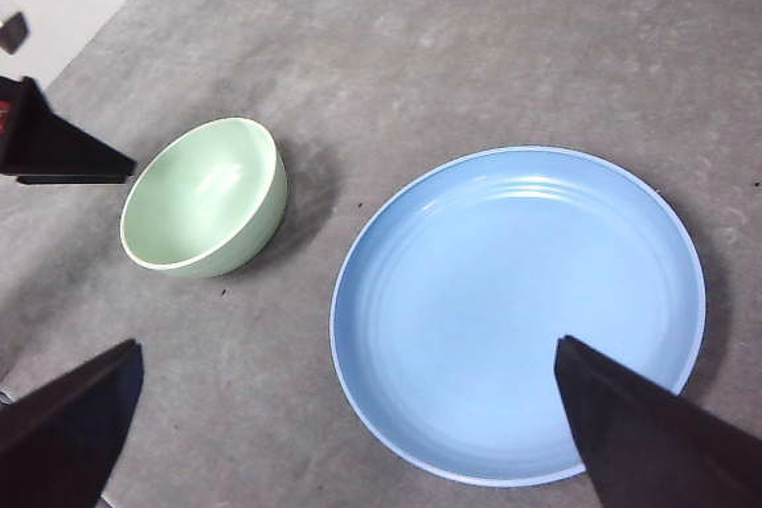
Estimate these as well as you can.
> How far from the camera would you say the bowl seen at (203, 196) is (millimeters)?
511 mm
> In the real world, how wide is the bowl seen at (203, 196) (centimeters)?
13.6 cm
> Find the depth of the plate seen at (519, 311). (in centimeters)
34.1 cm
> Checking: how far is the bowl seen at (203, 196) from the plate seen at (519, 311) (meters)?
0.288 m
